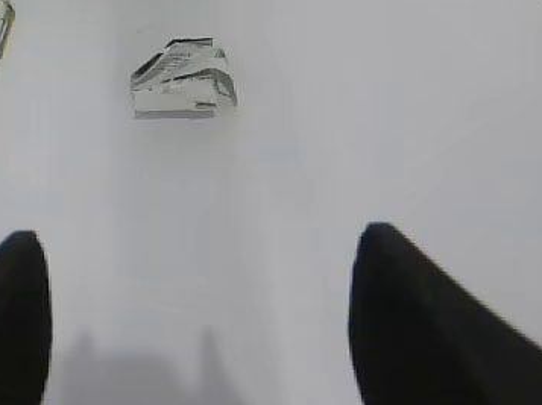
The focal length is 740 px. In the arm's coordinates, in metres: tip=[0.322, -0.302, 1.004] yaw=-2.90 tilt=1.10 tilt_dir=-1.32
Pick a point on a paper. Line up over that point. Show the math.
Paper: pixel (182, 81)
Where the gripper would land: below the picture
Offset right in the picture ≈ -0.009 m
Offset up in the picture ≈ 0.234 m
Picture right, in the arm's axes = (cos(yaw), sin(yaw)) = (cos(-2.90), sin(-2.90)) = (-0.971, -0.239)
Picture up, in the arm's axes = (-sin(yaw), cos(yaw)) = (0.239, -0.971)
Move = offset right × picture right + offset up × picture up = -0.009 × (-0.971, -0.239) + 0.234 × (0.239, -0.971) = (0.065, -0.225) m
Target = tip + move = (0.322, -0.302) + (0.065, -0.225) = (0.387, -0.527) m
Length of the move = √(0.065² + (-0.225)²) = 0.234 m
Lined up before the move (within 0.02 m)? 0.234 ≥ 0.02, so no
